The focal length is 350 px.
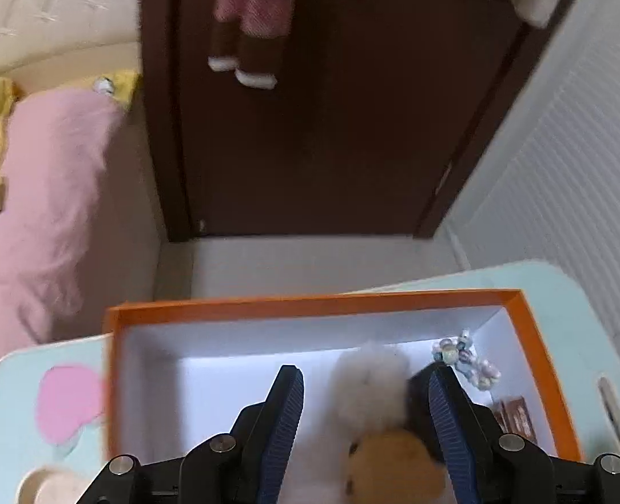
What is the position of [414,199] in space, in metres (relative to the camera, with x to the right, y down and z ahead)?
(0.283, -0.147, 0.939)

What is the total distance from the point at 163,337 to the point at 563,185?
0.729m

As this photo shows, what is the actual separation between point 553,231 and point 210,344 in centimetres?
69.3

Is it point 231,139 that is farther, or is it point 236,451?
point 231,139

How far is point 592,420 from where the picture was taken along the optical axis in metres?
0.231

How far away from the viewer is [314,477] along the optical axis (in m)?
0.181

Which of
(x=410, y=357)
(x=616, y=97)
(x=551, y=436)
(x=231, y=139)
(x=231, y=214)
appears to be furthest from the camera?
(x=231, y=214)

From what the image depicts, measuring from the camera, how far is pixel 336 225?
987 millimetres

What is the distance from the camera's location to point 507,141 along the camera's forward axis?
28.41 inches

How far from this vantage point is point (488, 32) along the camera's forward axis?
0.543 metres

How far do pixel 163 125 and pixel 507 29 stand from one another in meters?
0.715

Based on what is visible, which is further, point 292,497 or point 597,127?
point 597,127

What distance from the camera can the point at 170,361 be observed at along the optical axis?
8.28 inches

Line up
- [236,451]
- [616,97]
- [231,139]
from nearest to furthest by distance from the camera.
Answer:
[236,451], [616,97], [231,139]

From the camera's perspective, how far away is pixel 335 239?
1.040 m

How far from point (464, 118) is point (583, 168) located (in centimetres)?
30.0

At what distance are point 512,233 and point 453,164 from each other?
0.232 m

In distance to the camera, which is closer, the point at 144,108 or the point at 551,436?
the point at 551,436

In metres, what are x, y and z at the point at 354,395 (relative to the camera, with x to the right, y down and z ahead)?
(0.027, 0.092, 0.213)

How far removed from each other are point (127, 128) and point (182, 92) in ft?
0.426

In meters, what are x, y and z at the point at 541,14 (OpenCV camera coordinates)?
(0.375, -0.437, 0.413)

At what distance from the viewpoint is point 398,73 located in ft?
2.058

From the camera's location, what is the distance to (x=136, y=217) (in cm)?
68.7
